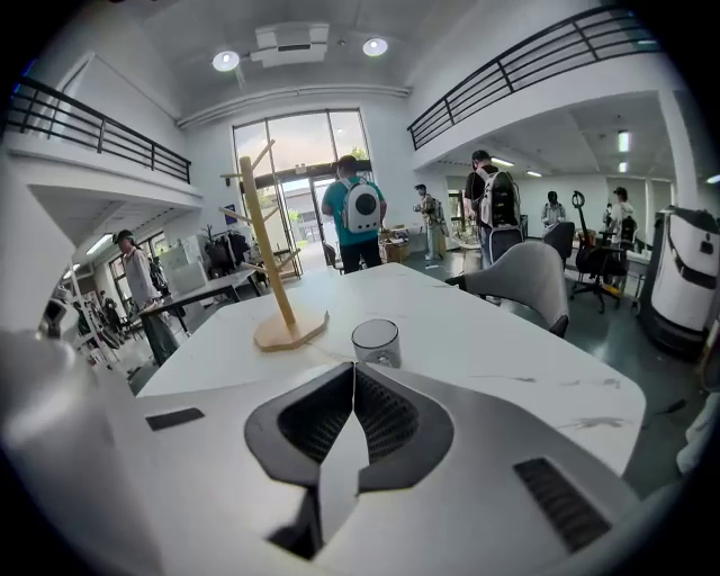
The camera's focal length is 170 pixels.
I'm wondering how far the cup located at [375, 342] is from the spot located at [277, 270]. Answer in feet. 0.7 feet
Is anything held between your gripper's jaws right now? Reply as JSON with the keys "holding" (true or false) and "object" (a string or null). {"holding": false, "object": null}
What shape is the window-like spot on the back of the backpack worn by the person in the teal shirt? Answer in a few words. Round, like a porthole
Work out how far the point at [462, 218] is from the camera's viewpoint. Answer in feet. 14.8 feet
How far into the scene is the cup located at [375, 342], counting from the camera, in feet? 0.6 feet
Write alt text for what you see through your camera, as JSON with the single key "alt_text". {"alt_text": "Fisheye view over a gripper facing a white table with a wooden peg stand and a clear glass, in a high-ceilinged room where several people stand, some wearing backpacks."}
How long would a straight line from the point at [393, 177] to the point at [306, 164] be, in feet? 7.2 feet
